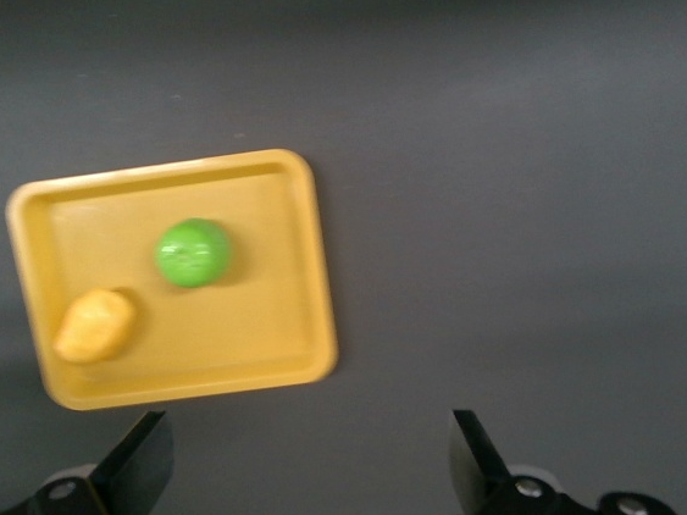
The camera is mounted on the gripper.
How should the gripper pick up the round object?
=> Close gently around its sides so it doesn't roll
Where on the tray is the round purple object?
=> The round object is green, not purple
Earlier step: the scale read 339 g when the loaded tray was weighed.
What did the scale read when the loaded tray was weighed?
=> The scale read 339 g.
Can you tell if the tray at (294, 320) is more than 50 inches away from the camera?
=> no
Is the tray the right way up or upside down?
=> The right way up
